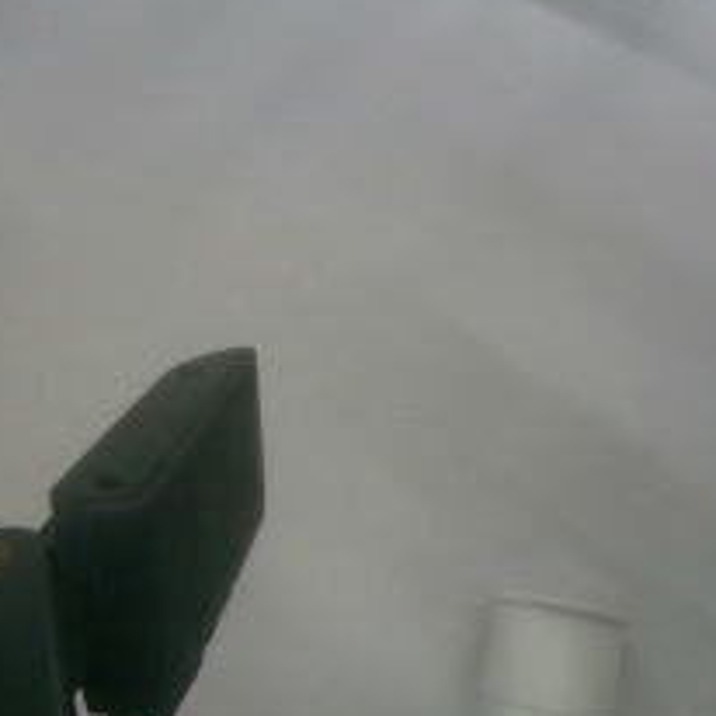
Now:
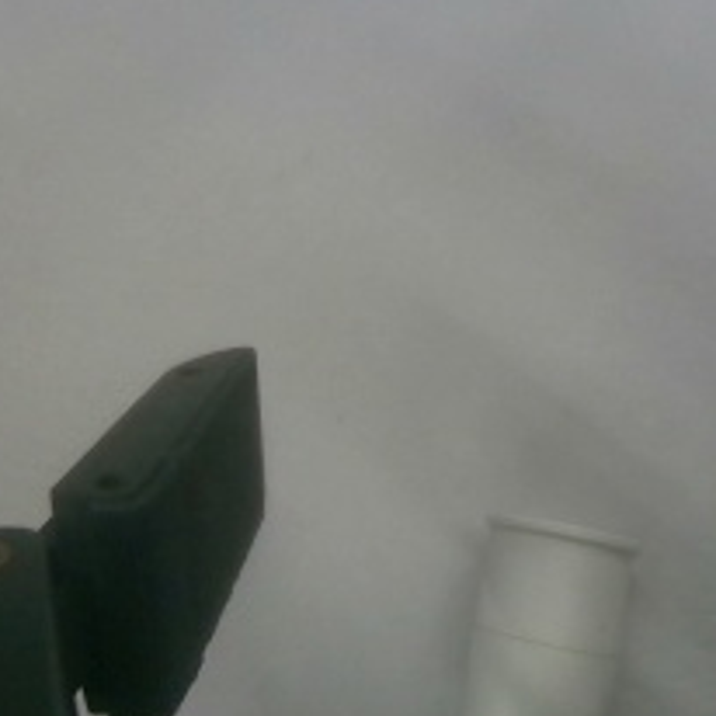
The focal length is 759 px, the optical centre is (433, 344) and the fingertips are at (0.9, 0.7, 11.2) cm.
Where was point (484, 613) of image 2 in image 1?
[487, 684]
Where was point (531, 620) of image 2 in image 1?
[531, 688]
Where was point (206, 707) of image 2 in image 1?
out of view
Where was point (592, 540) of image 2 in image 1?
[587, 613]
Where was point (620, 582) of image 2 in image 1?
[614, 651]
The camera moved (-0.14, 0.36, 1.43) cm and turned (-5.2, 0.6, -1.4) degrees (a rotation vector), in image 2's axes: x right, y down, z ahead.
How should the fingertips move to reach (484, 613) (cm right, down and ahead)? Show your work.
Same point in image 1: (487, 684)
Lens distortion: small
With the camera's turn undone = (487, 684) rotated by (5.2, -0.6, 1.4) degrees = (470, 605)
Parallax in x = 470 − 484 = -14 px
Pixels from centre = 470 − 433 = 37 px
Depth = (focal length × move right − pixels from centre × move ahead) / parallax = (759 × (-0.14) − 37 × 1.43) / (-14) = (-106.26 − 52.91) / (-14) = -159.17 / (-14) = 11.4 cm
Right of the camera = (x − centre x) × depth / focal length = (484 − 433) × 11.4 / 759 = 0.8 cm
Down from the camera = (y − centre y) × depth / focal length = (613 − 344) × 11.4 / 759 = 4.0 cm
From the fingertips = (right, down, depth) − fingertips = (0.8, 4.0, 11.4) − (0.9, 0.7, 11.2) = (-0.1, 3.3, 0.2) cm
Between the fingers? no
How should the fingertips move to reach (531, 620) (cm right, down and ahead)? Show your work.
Same point in image 1: (531, 688)
Lens distortion: small
With the camera's turn undone = (531, 688) rotated by (5.2, -0.6, 1.4) degrees = (512, 610)
Parallax in x = 512 − 531 = -19 px
Pixels from centre = 512 − 433 = 79 px
Depth = (focal length × move right − pixels from centre × move ahead) / parallax = (759 × (-0.14) − 79 × 1.43) / (-19) = (-106.26 − 112.97) / (-19) = -219.23 / (-19) = 11.5 cm
Right of the camera = (x − centre x) × depth / focal length = (531 − 433) × 11.5 / 759 = 1.5 cm
Down from the camera = (y − centre y) × depth / focal length = (620 − 344) × 11.5 / 759 = 4.2 cm
From the fingertips = (right, down, depth) − fingertips = (1.5, 4.2, 11.5) − (0.9, 0.7, 11.2) = (0.6, 3.5, 0.3) cm
Between the fingers? no
